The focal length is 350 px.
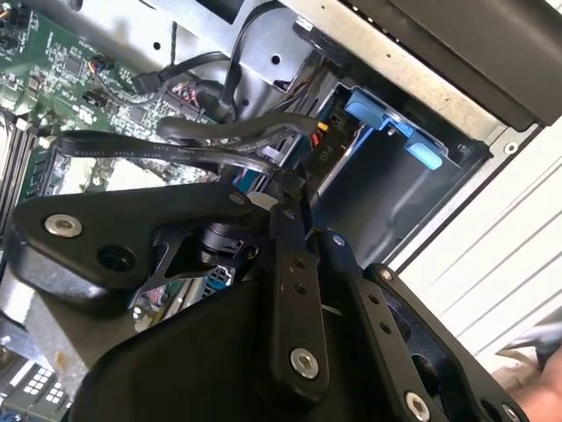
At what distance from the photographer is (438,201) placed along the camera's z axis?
16.0cm

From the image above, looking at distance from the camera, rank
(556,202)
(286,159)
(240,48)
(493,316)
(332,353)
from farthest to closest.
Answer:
(493,316) > (556,202) > (240,48) > (286,159) > (332,353)

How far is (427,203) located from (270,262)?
0.109 meters

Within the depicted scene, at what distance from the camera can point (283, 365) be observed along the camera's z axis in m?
0.062

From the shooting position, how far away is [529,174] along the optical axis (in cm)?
31.1

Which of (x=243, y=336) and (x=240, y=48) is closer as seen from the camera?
(x=243, y=336)

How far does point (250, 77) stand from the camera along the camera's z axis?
28.1 centimetres

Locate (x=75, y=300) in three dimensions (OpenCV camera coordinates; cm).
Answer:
(-4.0, 1.8, 6.7)

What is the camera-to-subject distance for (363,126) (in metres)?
0.156

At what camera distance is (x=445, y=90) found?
12.7 centimetres

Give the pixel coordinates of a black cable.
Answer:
[115, 152]

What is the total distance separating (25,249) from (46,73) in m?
0.280

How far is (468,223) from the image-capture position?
0.337 m

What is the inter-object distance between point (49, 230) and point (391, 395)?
7.3 cm

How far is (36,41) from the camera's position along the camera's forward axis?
26.7cm

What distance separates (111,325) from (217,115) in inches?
9.56

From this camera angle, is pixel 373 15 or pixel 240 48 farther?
pixel 240 48

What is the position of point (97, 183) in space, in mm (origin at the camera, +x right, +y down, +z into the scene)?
(-167, -25, 317)
